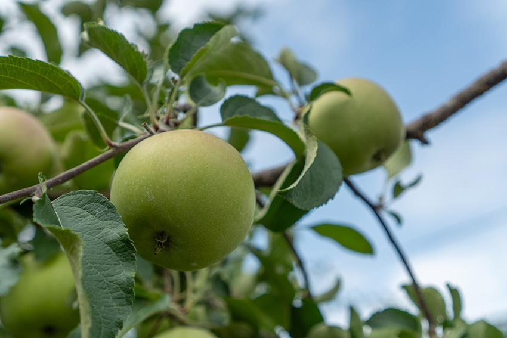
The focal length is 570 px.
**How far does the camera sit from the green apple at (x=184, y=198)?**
About 0.244 metres

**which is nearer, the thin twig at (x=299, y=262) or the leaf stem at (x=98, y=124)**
The leaf stem

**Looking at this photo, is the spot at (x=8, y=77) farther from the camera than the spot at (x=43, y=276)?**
No

